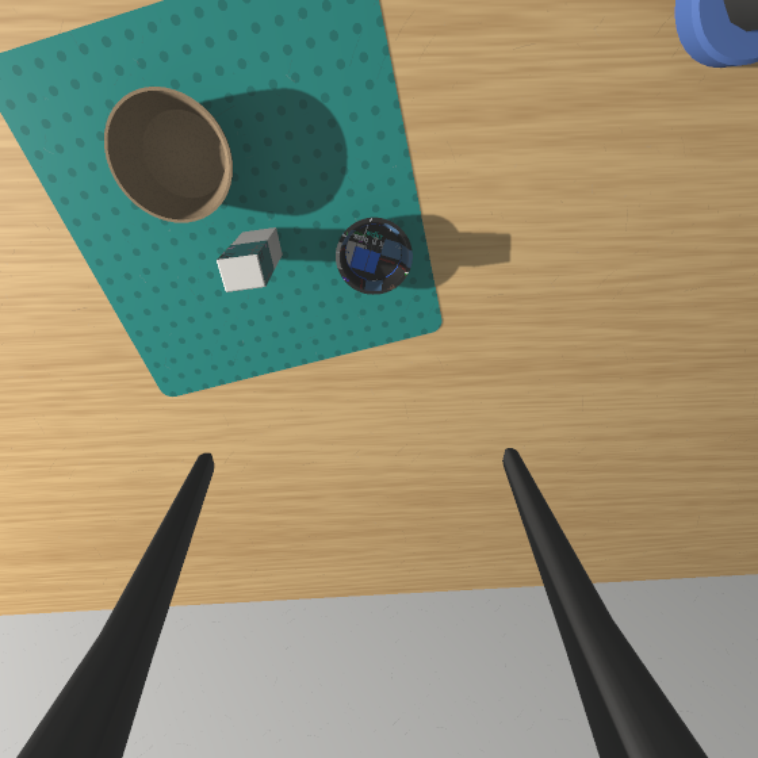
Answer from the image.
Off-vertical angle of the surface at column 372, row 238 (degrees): 90 degrees
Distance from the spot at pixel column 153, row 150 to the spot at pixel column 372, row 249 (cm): 17.3 cm
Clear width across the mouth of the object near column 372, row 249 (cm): 5.5 cm
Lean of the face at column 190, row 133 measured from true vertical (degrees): 90 degrees
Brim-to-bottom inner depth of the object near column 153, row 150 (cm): 3.2 cm
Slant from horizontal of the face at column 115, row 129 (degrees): 76 degrees
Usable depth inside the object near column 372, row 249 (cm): 1.5 cm
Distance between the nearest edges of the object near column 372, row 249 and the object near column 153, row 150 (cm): 8.5 cm
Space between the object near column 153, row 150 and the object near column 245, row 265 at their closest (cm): 2.3 cm
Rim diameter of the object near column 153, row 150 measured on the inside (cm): 7.8 cm
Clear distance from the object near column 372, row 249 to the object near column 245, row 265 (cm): 4.4 cm
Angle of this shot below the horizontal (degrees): 60 degrees
